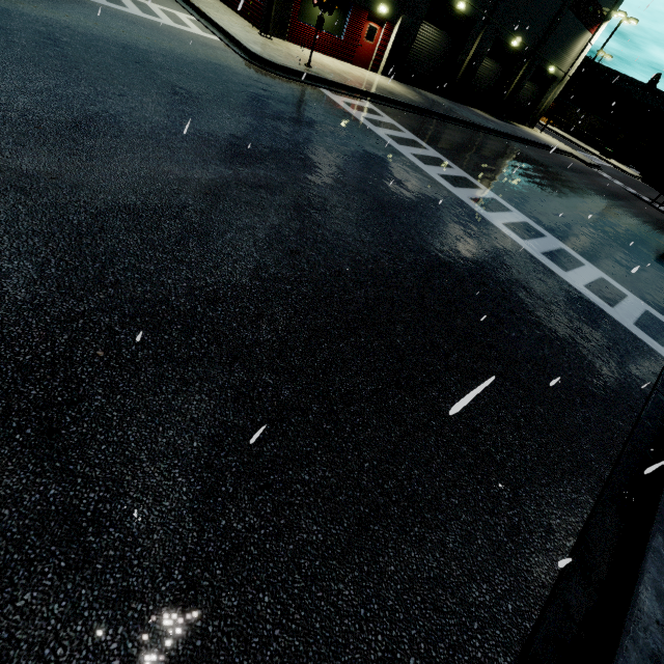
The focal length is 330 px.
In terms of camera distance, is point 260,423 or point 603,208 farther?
point 603,208

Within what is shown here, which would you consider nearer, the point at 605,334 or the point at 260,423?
the point at 260,423

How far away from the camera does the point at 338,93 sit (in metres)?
14.0

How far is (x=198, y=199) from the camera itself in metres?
5.12

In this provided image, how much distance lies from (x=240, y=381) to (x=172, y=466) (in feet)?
3.13

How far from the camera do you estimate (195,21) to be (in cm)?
1362

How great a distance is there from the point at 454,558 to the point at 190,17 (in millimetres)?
19872

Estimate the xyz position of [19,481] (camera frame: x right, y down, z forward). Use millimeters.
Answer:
(-2072, 993, 2199)

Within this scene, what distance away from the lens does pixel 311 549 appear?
8.31 ft

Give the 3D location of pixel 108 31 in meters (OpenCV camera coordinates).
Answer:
(-6.00, -8.06, 8.91)

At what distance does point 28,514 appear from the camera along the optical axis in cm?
211

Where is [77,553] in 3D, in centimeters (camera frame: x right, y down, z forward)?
(-159, 138, 207)

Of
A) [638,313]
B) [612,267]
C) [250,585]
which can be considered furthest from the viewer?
[612,267]

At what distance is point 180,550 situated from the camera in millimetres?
2256

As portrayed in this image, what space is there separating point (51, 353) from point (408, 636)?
358 cm

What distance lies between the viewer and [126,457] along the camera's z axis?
2.51m

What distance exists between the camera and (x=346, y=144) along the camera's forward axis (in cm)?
965

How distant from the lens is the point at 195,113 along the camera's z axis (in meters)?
7.30

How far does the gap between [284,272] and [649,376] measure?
7403mm

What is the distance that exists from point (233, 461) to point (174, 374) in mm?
996

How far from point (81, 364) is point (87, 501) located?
1.16m

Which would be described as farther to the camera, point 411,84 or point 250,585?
point 411,84

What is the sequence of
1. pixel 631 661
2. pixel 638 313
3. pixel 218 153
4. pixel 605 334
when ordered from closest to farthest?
pixel 631 661 < pixel 218 153 < pixel 605 334 < pixel 638 313
